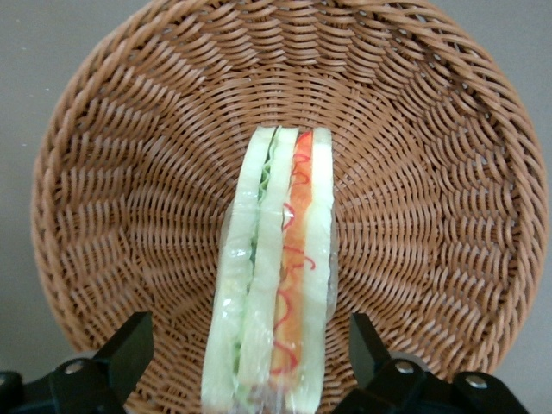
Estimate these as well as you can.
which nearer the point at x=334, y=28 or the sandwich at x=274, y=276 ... The sandwich at x=274, y=276
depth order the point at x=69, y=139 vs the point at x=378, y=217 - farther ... The point at x=378, y=217
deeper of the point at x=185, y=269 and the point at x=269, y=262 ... The point at x=185, y=269
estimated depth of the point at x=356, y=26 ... 7.0 inches
